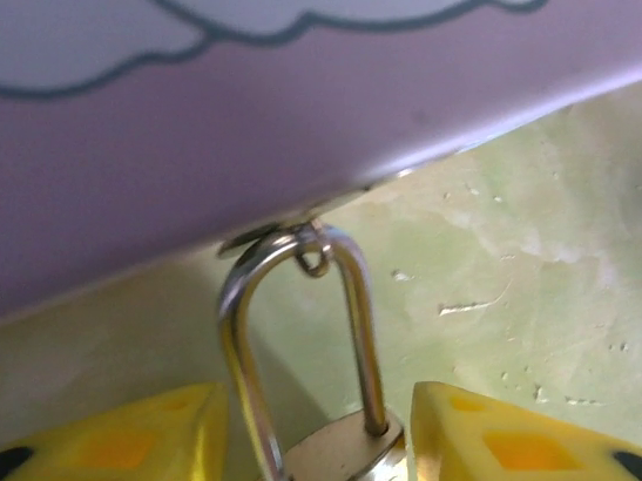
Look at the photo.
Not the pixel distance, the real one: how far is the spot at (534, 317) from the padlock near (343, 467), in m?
Roughly 0.076 metres
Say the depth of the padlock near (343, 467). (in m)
Roughly 0.082 metres
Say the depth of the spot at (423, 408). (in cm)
Roughly 8.5 centimetres
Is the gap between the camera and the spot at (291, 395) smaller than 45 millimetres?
No
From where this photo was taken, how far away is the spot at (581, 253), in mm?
Roughly 141 millimetres
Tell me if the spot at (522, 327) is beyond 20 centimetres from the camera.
No
